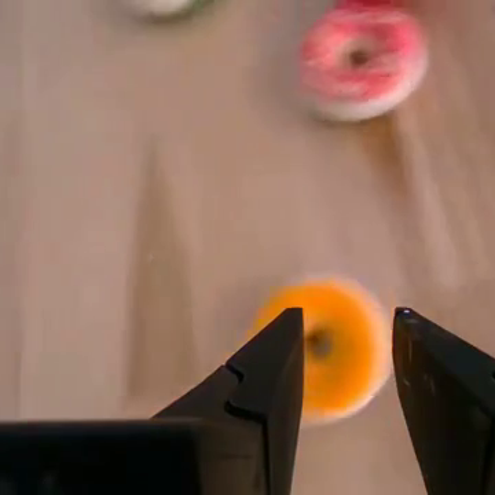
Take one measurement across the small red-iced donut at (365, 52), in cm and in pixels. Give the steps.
Physical size ≈ 4.8 cm
Opposite edges: (301, 65), (426, 61)
Apparent size = √((426 - 301)² + (65 - 61)²) = 125 px
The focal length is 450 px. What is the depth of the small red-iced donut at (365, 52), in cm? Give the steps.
Depth = focal length × physical size / apparent size = 450 × 4.8 / 125 = 17.3 cm
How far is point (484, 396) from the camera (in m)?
0.06
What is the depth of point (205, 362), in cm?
16.5
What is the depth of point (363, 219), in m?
0.16
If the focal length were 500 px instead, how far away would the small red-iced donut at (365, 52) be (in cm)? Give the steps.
Depth = focal length × physical size / apparent size = 500 × 4.8 / 125 = 19.2 cm
